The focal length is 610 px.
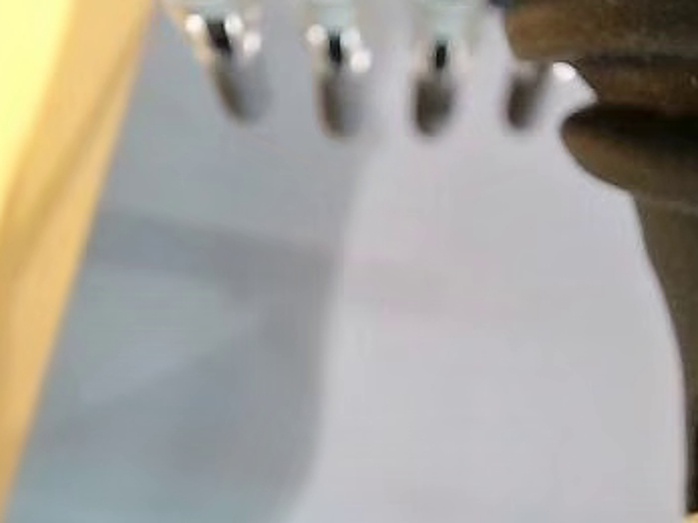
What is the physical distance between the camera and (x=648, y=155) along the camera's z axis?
2.74 inches

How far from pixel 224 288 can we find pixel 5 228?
0.45 metres

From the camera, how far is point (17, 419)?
1.497 ft

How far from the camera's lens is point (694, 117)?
62mm

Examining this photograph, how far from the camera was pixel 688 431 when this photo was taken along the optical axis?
113 mm

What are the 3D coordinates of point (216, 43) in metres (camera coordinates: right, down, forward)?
(-0.033, -0.055, 0.153)

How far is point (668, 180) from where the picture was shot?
2.71 inches

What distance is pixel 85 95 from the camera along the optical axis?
0.43 metres

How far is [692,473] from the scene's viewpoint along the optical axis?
11.8 cm

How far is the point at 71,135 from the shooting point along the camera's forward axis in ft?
1.37

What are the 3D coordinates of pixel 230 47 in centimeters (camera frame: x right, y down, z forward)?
(-3.0, -5.4, 15.4)

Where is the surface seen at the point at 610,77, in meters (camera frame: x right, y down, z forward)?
(0.032, -0.022, 0.074)

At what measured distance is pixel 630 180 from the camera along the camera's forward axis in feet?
0.25
